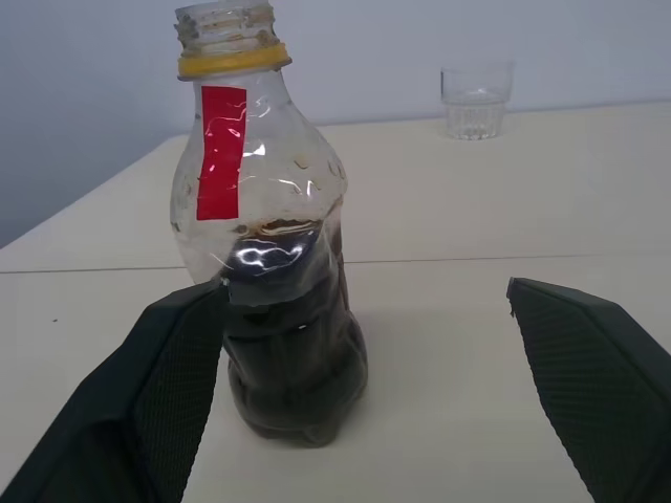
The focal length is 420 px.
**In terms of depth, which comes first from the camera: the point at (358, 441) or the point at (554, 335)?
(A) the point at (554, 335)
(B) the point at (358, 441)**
(A) the point at (554, 335)

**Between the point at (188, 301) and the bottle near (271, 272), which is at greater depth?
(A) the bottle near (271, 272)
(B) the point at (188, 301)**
(A) the bottle near (271, 272)

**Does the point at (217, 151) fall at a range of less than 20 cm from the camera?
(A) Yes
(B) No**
(A) Yes

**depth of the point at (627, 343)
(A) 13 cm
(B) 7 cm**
(B) 7 cm

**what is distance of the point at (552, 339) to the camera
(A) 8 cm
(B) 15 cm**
(A) 8 cm

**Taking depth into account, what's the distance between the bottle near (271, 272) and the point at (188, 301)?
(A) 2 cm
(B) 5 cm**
(B) 5 cm

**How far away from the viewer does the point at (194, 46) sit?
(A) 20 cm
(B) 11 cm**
(B) 11 cm

